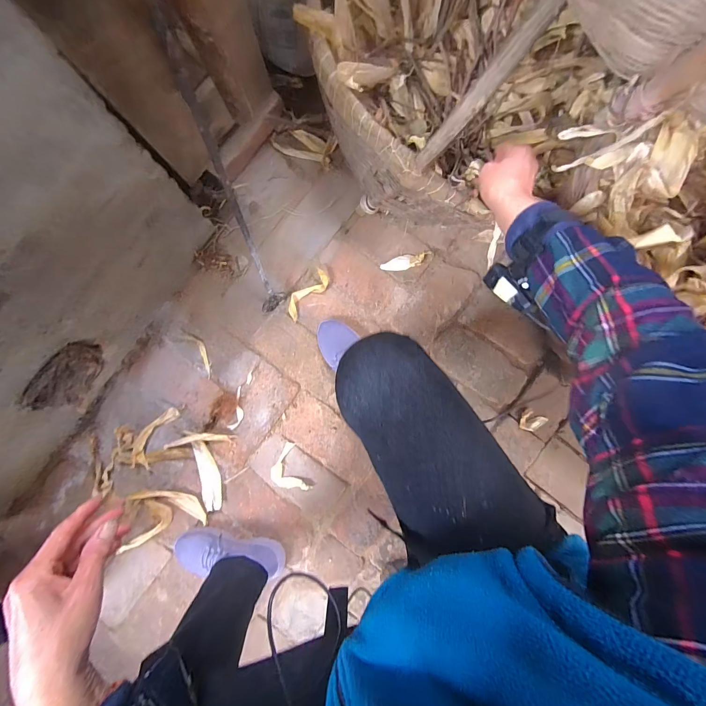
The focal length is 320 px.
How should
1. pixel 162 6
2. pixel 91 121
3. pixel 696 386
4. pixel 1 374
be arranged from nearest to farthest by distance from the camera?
pixel 696 386
pixel 162 6
pixel 91 121
pixel 1 374

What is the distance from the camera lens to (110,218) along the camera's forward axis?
519 millimetres

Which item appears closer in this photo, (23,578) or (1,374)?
(23,578)

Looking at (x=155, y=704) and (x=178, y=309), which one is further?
(x=178, y=309)

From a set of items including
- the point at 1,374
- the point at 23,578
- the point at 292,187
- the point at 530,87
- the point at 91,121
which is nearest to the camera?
the point at 23,578

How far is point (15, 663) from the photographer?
0.816 ft

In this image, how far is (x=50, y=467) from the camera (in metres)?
0.757

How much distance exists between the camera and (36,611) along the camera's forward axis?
0.264 m

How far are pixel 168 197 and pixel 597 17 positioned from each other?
2.099ft

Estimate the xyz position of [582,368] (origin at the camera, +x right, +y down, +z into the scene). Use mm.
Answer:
(191, 13, 270)

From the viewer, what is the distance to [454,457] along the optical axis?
1.001 feet

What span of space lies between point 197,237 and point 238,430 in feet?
1.454

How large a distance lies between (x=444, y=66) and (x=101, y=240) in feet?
2.303

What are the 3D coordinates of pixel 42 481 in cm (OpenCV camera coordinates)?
(-72.5, 30.0, 75.8)

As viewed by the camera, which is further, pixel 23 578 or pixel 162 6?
pixel 162 6

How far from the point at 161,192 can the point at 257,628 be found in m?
0.924

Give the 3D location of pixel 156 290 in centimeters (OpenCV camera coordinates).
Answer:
(-43.6, -13.9, 72.0)

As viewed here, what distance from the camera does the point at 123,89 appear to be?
472mm

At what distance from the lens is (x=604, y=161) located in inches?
16.22

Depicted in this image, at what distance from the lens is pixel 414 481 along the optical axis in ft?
1.068

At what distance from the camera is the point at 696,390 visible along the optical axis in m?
0.197

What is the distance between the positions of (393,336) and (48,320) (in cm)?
58.1

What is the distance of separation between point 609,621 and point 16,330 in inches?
28.94
